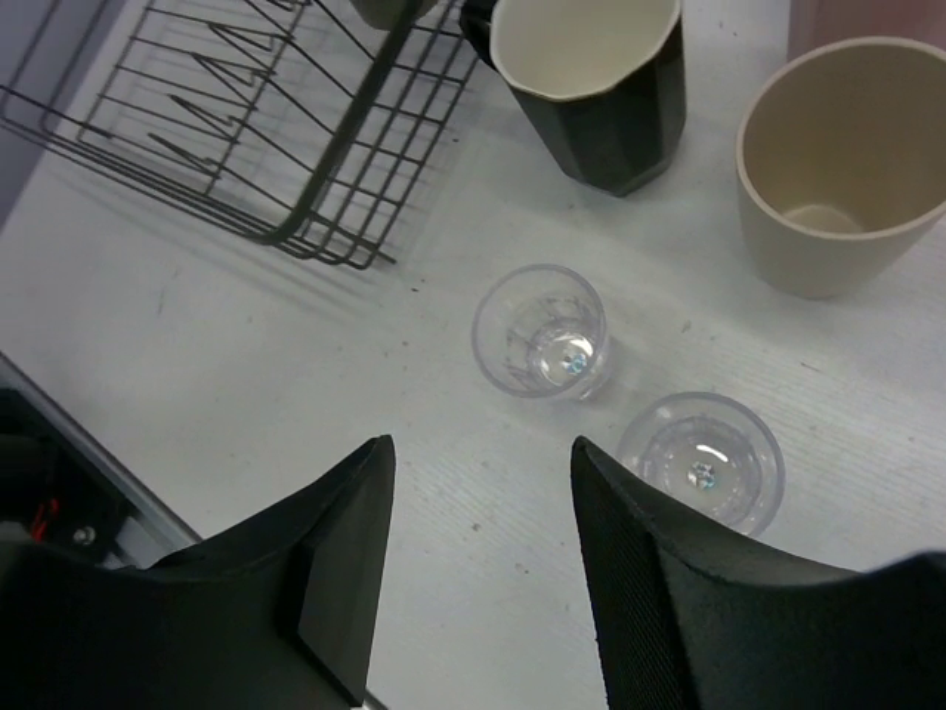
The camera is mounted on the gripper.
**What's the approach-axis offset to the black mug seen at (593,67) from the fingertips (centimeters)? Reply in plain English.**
18.1 centimeters in the pointing direction.

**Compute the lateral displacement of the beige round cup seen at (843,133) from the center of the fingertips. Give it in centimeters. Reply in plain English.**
Best guess: 15.3 centimeters to the right.

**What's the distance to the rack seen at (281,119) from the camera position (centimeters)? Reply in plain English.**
45.7 centimeters or so.

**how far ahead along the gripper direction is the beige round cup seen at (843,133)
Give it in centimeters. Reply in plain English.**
Approximately 14.9 centimeters.

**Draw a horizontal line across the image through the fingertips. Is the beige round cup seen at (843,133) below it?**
No.

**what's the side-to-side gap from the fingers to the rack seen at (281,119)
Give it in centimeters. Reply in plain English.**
16.0 centimeters to the left, more or less.

